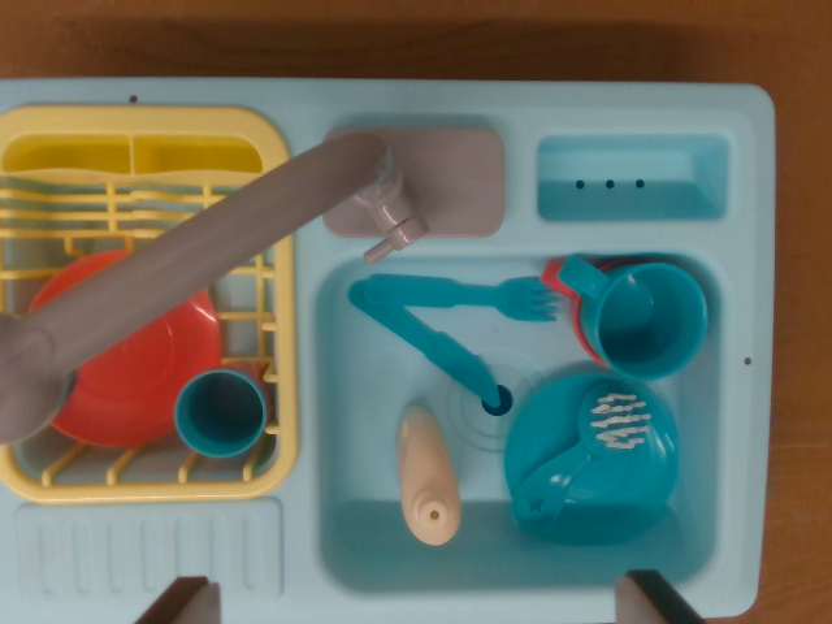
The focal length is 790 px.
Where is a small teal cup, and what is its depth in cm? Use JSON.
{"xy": [642, 319], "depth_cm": 43.1}
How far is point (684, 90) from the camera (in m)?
0.39
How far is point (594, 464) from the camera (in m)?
0.44
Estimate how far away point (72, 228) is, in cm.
41.6
